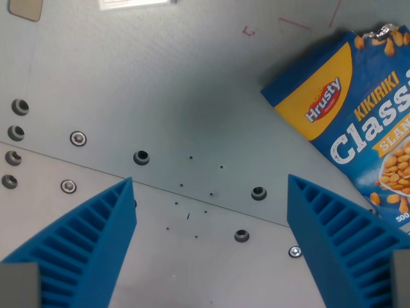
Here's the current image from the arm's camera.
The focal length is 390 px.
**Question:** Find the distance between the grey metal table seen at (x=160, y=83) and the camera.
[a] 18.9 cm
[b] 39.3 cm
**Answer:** [b] 39.3 cm

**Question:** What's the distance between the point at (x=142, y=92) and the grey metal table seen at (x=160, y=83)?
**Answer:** 2.1 cm

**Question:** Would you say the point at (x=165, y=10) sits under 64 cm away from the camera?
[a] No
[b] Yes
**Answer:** [b] Yes

